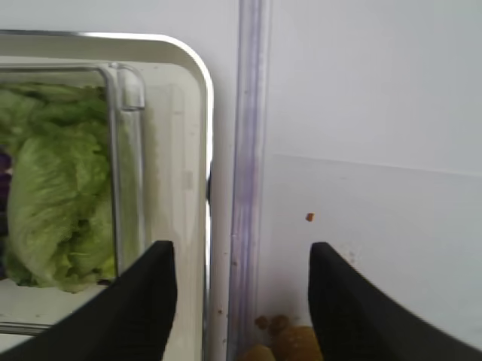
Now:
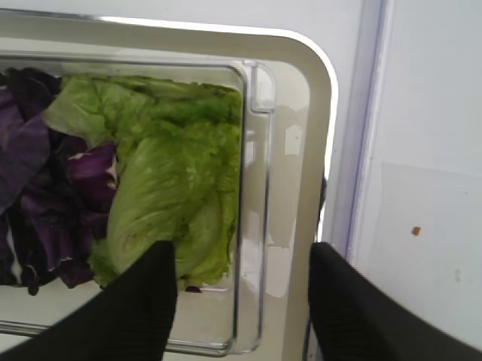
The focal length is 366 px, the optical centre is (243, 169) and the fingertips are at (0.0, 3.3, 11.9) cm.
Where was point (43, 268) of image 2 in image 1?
out of view
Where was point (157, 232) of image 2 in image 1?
[54, 227]
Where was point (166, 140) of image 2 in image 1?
[51, 140]
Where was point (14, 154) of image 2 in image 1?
out of view
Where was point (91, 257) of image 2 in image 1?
[5, 255]
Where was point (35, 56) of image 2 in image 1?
out of view
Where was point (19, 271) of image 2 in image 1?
out of view
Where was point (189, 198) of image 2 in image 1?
[79, 193]
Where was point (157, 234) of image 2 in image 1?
[54, 229]
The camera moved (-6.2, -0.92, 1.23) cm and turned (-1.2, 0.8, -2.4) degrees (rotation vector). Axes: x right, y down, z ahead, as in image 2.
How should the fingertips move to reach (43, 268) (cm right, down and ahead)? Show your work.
Match in image 1: out of view, so can't triangulate
Depth by eye ≈ 20.7 cm
Right of the camera ≈ -11.1 cm
Down from the camera ≈ 5.6 cm
Offset = (right, down, depth) − fingertips = (-11.1, 5.6, 20.7) − (0.0, 3.3, 11.9) = (-11.1, 2.3, 8.8) cm
Between the fingers? no
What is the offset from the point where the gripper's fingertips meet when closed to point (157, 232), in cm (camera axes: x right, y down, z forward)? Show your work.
Match in image 1: (54, 227)
Lens distortion: small
Corrected for the turn = (54, 227) rotated by (1.2, -0.8, 2.4) degrees = (46, 211)
Shift in x = 46 − 157 = -111 px
Pixels from centre = 46 − 243 = -197 px
Depth = (focal length × move right − pixels from centre × move ahead) / shift = (366 × (-6.2) − (-197) × 1.23) / (-111) = (-2269.2 − (-242.31)) / (-111) = -2026.89 / (-111) = 18.3 cm
Right of the camera = (x − centre x) × depth / focal length = (157 − 243) × 18.3 / 366 = -4.3 cm
Down from the camera = (y − centre y) × depth / focal length = (232 − 169) × 18.3 / 366 = 3.2 cm
Offset = (right, down, depth) − fingertips = (-4.3, 3.2, 18.3) − (0.0, 3.3, 11.9) = (-4.3, -0.1, 6.4) cm
Between the fingers? no
